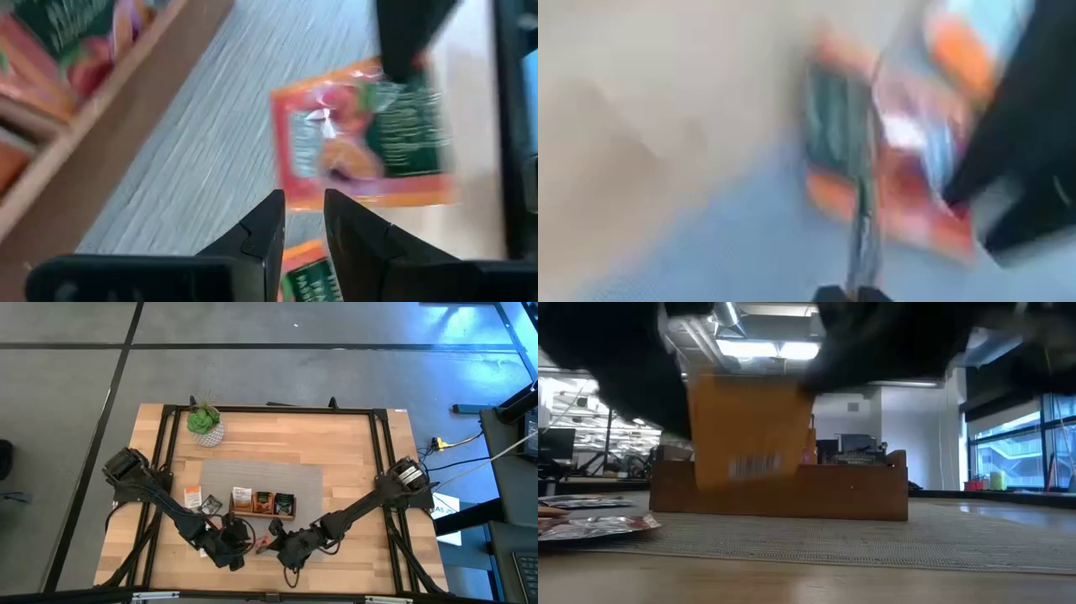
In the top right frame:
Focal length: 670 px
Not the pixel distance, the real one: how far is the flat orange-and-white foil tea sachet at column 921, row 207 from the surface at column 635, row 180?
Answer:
10.6 centimetres
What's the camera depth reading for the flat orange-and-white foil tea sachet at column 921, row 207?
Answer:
23.5 centimetres
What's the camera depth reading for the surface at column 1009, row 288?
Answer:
25.2 centimetres
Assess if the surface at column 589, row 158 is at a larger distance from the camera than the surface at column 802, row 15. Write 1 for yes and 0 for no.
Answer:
0
